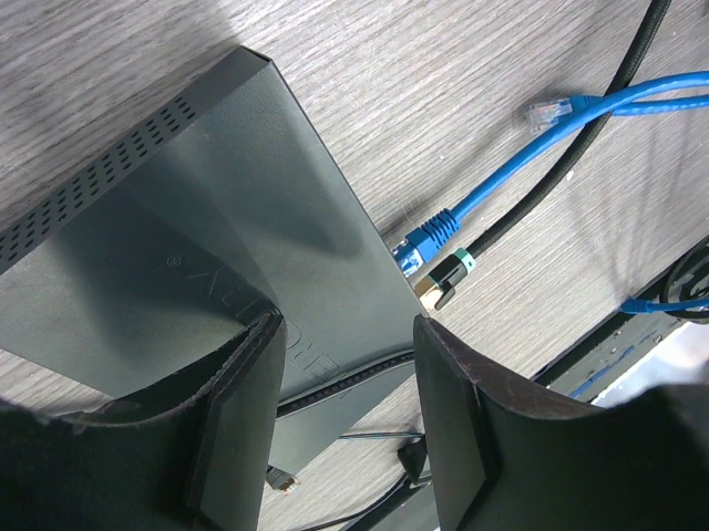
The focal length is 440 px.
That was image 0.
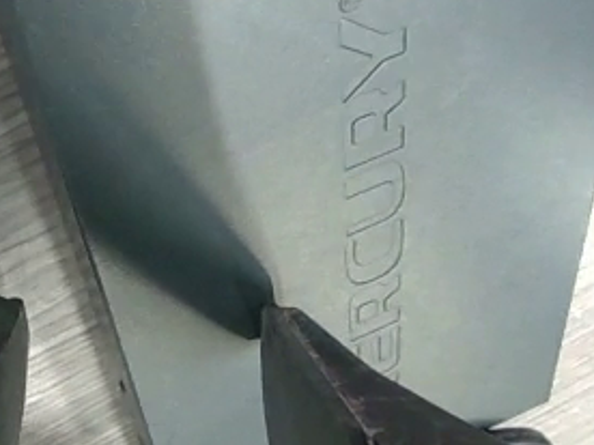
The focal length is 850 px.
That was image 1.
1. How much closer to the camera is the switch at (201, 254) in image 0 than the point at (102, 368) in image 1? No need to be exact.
0.05 m
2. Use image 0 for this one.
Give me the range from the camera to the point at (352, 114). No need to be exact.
0.15 m
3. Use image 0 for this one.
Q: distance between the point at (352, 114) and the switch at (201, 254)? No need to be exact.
0.07 m
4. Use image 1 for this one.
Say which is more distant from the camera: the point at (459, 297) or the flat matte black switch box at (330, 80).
The point at (459, 297)
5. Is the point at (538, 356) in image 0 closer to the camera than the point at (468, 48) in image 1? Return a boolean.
False
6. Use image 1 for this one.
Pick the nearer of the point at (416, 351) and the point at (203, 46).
The point at (203, 46)
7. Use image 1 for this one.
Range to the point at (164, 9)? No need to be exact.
0.11 m
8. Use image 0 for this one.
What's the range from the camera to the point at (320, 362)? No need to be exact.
0.17 m
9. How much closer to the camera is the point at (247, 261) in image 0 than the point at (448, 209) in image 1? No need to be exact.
0.03 m
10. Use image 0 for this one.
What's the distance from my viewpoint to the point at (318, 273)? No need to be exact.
0.15 m
